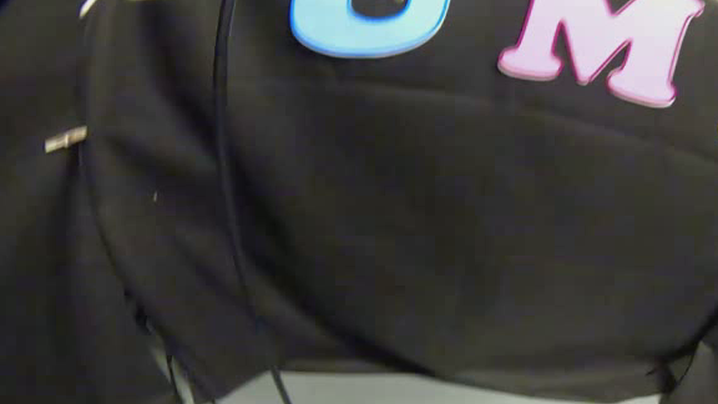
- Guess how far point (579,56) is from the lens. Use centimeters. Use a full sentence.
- The camera sees point (579,56) at a depth of 59.3 centimeters.
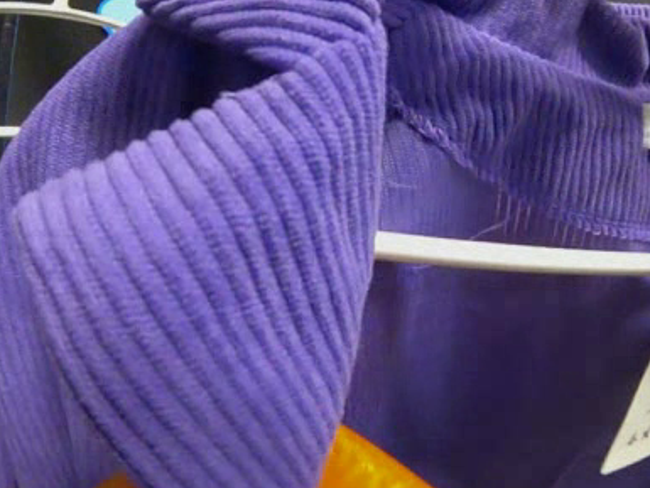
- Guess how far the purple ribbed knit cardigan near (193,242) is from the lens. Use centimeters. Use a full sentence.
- The camera sees the purple ribbed knit cardigan near (193,242) at a depth of 6.4 centimeters.
